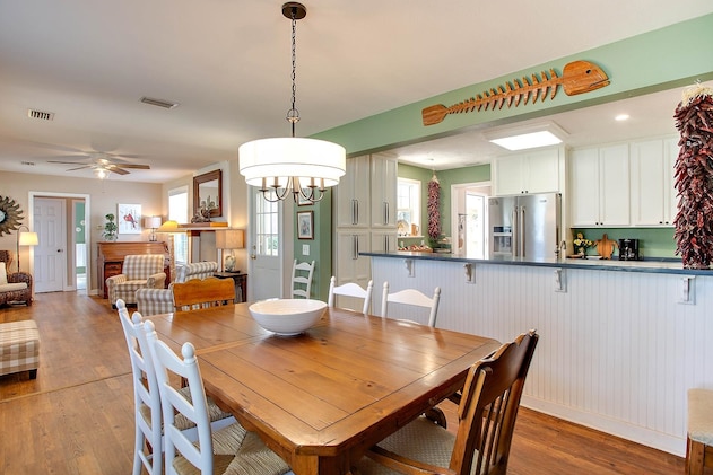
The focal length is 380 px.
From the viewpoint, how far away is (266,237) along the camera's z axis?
5.47 meters

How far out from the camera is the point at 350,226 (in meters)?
4.73

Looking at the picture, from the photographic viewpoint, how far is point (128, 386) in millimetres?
3083

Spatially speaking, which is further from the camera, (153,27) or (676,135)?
(676,135)

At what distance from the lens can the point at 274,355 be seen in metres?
1.62

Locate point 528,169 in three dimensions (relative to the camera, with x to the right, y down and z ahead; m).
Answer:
(2.32, -0.92, 5.10)

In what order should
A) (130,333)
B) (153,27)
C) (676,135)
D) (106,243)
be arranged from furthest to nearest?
(106,243) → (676,135) → (153,27) → (130,333)

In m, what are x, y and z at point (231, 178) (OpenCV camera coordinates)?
(-2.02, -0.95, 6.04)

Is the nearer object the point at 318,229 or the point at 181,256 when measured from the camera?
the point at 318,229

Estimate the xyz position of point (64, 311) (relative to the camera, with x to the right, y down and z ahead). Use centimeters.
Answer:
(-471, 120, 604)

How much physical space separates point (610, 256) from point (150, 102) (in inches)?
222

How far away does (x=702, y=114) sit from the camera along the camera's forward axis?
1995 mm

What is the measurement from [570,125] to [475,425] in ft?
13.0

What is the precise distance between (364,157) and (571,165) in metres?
2.74

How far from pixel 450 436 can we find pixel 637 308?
1572 mm

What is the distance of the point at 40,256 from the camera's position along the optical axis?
7879 mm

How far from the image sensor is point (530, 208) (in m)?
5.00

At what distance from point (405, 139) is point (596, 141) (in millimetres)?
2793

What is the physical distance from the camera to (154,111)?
11.8 feet

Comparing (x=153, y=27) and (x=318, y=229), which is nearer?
(x=153, y=27)

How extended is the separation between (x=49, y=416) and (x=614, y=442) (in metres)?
3.71

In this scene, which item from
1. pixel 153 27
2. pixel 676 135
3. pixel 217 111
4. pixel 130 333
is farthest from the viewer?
pixel 676 135

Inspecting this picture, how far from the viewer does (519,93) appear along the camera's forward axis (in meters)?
2.68
